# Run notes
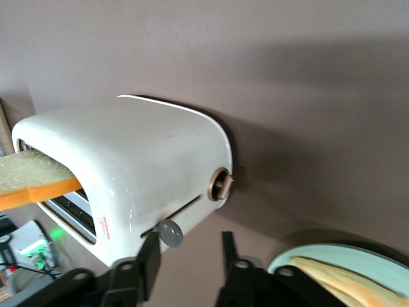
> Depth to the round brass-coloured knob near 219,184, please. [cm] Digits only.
27.2
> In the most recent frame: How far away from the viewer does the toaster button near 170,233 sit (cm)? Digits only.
19.8
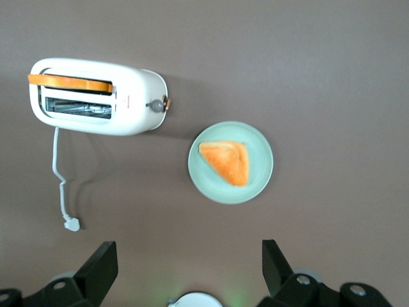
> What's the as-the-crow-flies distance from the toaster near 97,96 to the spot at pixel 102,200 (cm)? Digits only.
32.7
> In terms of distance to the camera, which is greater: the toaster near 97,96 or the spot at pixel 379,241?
spot at pixel 379,241
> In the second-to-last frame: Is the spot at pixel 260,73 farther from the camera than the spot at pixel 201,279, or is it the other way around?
spot at pixel 201,279
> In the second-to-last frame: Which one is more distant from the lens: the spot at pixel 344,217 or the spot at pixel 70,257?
spot at pixel 70,257
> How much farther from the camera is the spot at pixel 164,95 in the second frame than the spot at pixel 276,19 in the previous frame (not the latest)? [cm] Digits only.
32.1
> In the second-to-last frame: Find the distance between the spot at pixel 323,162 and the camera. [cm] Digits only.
24.2
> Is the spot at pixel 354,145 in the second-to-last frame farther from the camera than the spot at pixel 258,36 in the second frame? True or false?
false
